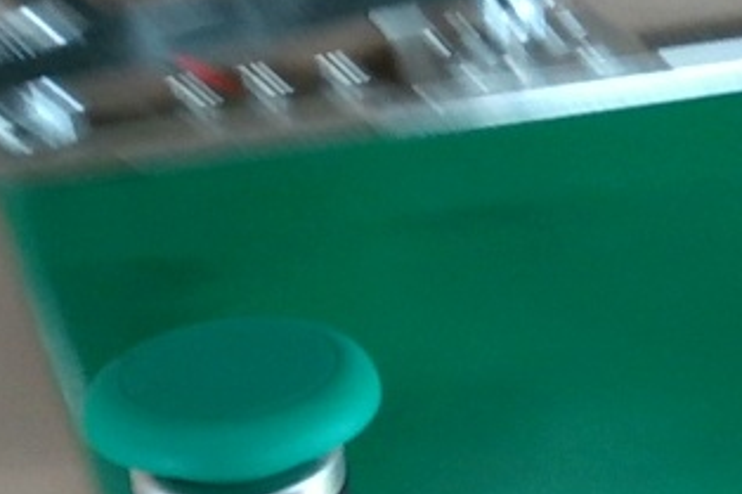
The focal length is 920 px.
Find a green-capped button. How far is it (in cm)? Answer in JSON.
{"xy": [235, 398], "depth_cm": 12.0}
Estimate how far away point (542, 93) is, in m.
0.172
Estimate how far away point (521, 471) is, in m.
0.213
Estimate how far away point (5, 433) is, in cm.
28.6
